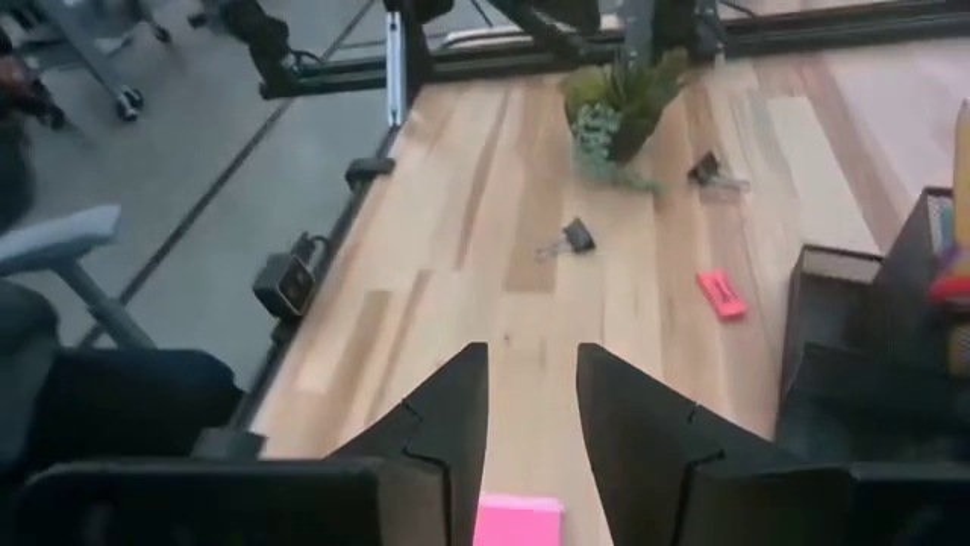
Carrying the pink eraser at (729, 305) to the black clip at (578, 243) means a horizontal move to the left in the frame.
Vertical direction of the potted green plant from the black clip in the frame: up
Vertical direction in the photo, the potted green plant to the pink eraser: down.
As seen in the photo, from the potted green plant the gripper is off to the left.
